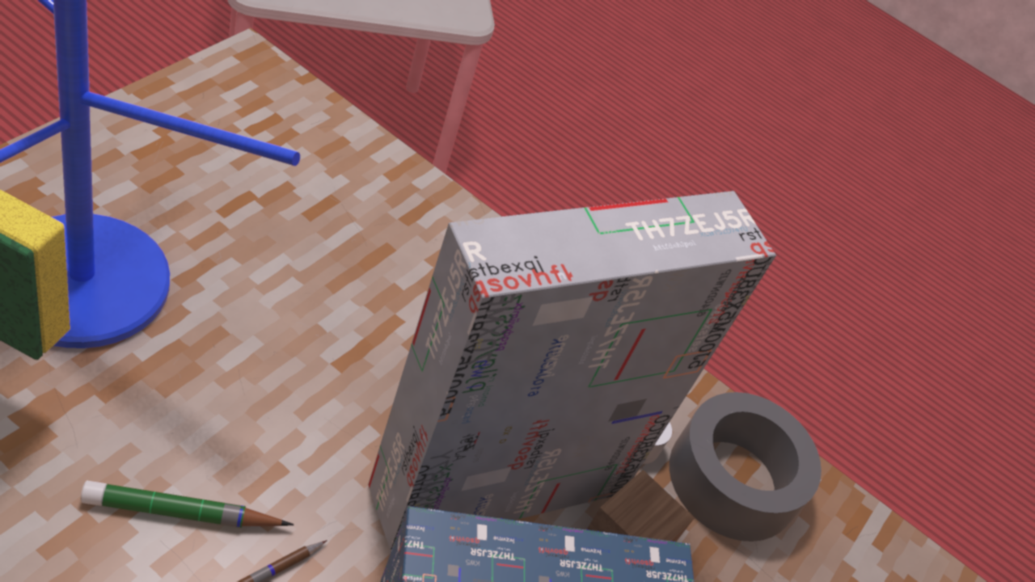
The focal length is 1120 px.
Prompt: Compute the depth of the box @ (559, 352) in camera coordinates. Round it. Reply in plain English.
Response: In camera coordinates, the box @ (559, 352) has a depth of 70 centimetres.

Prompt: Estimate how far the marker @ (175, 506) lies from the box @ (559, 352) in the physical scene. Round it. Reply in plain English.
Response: The estimated distance from the marker @ (175, 506) to the box @ (559, 352) is 31 centimetres.

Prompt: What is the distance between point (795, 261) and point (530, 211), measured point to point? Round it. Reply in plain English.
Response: The distance separating point (795, 261) and point (530, 211) is roughly 59 centimetres.

